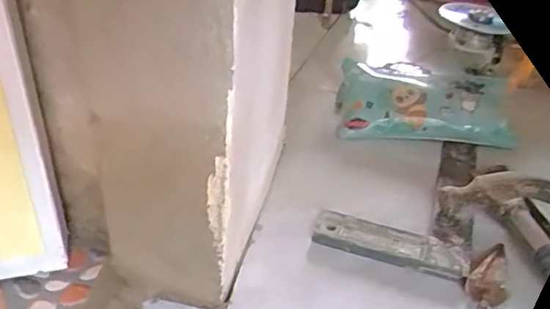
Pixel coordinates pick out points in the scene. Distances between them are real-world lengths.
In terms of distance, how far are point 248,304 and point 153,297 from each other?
70 millimetres

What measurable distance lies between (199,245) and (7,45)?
0.172 meters

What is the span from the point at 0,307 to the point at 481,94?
51.0cm

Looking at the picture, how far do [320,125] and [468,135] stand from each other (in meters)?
0.163

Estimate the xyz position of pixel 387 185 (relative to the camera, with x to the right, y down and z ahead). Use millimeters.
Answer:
(112, 31, 542)

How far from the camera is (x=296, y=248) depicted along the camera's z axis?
18.26 inches

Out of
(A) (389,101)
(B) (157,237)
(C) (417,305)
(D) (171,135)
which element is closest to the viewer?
(D) (171,135)

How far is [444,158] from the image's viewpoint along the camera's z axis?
596mm

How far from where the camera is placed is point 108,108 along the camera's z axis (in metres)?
0.330

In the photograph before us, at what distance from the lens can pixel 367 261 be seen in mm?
452

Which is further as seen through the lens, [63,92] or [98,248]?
[98,248]

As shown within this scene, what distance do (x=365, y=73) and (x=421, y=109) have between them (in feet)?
0.252

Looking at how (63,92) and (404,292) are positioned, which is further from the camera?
(404,292)

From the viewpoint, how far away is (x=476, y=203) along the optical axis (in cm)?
49.1

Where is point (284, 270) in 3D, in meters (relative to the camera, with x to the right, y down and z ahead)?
(0.007, 0.094, 0.442)

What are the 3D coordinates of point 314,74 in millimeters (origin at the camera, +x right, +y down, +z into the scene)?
(52, -107, 728)

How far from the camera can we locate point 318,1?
0.870 metres

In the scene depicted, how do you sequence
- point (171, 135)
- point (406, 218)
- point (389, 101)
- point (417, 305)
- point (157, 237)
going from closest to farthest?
point (171, 135) < point (157, 237) < point (417, 305) < point (406, 218) < point (389, 101)

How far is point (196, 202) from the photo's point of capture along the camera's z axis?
352 mm

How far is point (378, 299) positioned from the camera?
1.386 ft

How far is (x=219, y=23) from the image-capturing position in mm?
274

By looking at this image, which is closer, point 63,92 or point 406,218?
point 63,92

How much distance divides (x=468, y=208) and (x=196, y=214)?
10.34 inches
